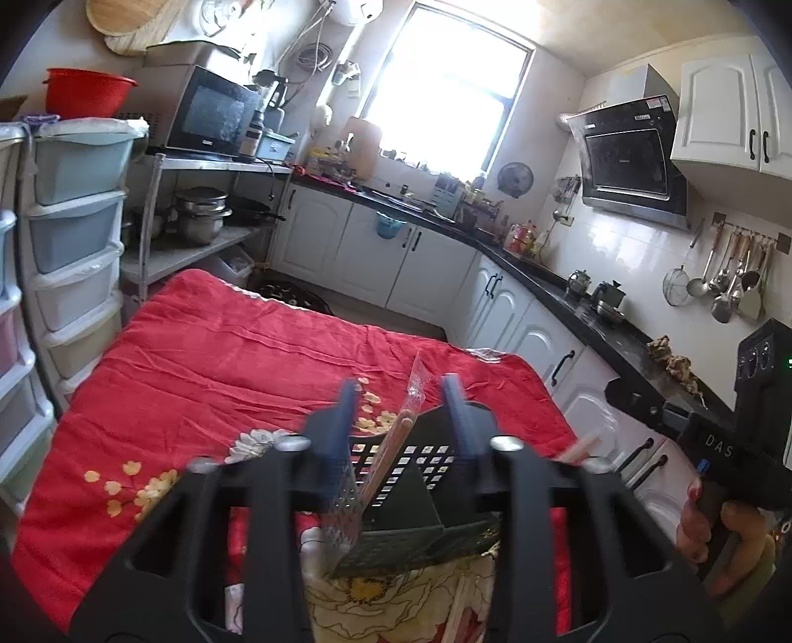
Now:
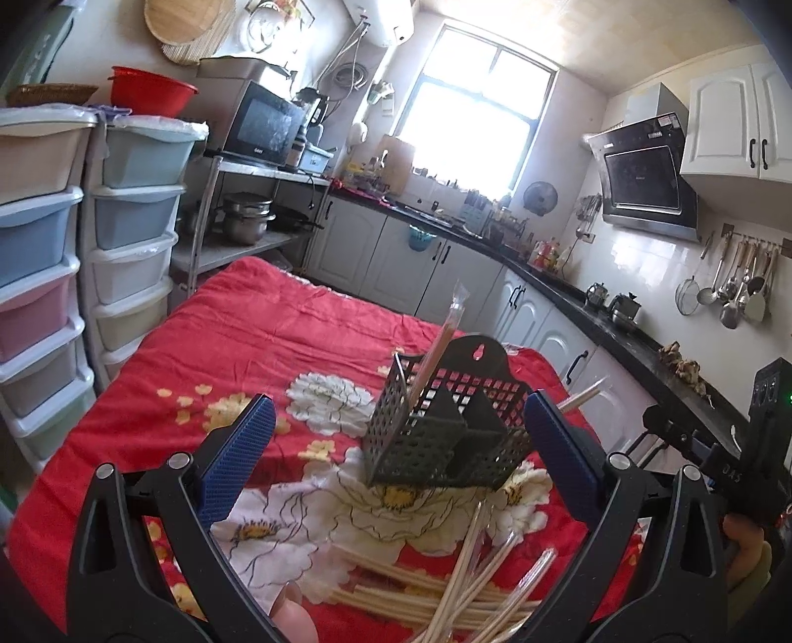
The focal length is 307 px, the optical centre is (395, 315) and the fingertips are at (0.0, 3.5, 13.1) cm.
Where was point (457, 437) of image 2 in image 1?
[432, 539]
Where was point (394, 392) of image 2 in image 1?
[345, 496]
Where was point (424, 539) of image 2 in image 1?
[400, 631]
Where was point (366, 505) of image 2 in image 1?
[330, 602]
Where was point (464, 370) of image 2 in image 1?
[439, 443]
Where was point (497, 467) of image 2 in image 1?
[482, 536]
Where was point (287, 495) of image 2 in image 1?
[238, 602]
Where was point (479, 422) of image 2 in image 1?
[460, 510]
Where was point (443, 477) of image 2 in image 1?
[419, 557]
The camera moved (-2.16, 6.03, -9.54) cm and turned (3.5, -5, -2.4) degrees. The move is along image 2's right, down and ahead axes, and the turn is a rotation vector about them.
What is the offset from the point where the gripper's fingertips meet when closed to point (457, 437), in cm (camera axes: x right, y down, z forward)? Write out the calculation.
Same point in image 1: (432, 539)
Lens distortion: too large to triangulate
Depth by eye ≈ 25.7 cm
Right of the camera ≈ 5.6 cm
Down from the camera ≈ 11.1 cm
Offset = (right, down, depth) - fingertips = (5.6, 11.1, 25.7) - (0.0, 3.5, 13.1) = (5.6, 7.6, 12.6) cm
Between the fingers? no
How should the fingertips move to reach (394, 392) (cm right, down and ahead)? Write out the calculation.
Same point in image 1: (345, 496)
Lens distortion: too large to triangulate
Depth by eye ≈ 26.9 cm
Right of the camera ≈ -0.1 cm
Down from the camera ≈ 6.9 cm
Offset = (right, down, depth) - fingertips = (-0.1, 6.9, 26.9) - (0.0, 3.5, 13.1) = (-0.1, 3.4, 13.8) cm
Between the fingers? no
